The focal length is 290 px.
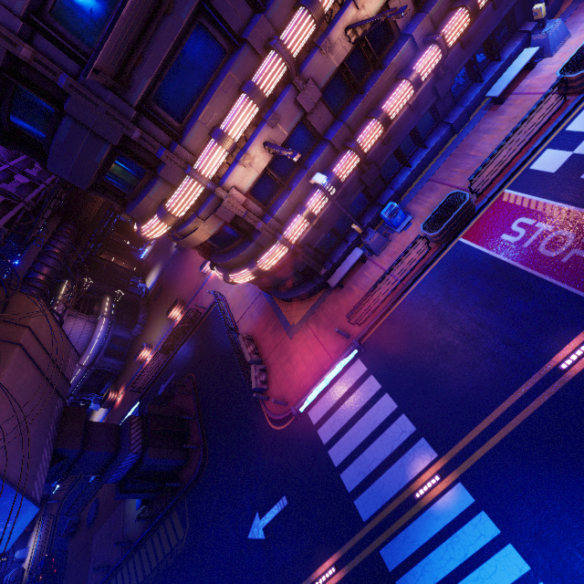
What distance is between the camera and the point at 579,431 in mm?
8047

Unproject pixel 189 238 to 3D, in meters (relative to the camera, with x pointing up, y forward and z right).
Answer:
(2.48, 13.55, -4.76)

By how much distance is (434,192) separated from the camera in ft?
47.5

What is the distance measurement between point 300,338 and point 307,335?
538 millimetres

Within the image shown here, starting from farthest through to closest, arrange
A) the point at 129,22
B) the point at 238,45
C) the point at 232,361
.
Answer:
the point at 232,361, the point at 238,45, the point at 129,22

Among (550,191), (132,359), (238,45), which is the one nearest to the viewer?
(238,45)

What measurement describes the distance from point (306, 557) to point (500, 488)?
26.2 feet

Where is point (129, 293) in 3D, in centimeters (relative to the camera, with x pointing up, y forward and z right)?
(-19, 4116, -2296)

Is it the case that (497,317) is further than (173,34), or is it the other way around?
(497,317)

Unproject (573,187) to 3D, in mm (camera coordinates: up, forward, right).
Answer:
(3791, 10594, 10213)

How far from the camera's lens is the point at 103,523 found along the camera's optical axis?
23312mm

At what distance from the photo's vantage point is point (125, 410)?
29641mm

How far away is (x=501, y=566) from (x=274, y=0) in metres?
18.3

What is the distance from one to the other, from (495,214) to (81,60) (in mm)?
15750

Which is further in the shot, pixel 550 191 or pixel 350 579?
pixel 550 191

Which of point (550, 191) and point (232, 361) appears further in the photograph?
point (232, 361)

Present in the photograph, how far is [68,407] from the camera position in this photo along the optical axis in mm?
17281

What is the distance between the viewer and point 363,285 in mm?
15156

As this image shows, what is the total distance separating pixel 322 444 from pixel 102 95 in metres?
15.5

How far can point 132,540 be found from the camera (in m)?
19.7

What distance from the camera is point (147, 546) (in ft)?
61.4

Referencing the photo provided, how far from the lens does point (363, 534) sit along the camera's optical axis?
10.6 metres

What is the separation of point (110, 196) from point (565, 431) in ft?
63.0
